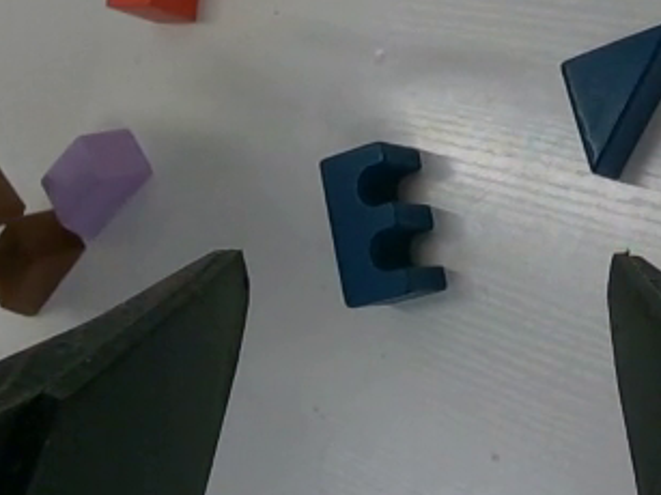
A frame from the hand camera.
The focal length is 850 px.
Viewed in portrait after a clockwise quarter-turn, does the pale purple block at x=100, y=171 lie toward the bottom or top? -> Top.
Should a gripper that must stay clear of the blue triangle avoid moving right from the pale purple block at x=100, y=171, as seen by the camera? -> Yes.
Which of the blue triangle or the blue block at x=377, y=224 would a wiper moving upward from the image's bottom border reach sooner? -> The blue block.
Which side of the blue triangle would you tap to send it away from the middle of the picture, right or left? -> Left.
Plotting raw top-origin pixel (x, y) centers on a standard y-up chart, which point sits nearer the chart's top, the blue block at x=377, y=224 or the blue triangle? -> The blue block.
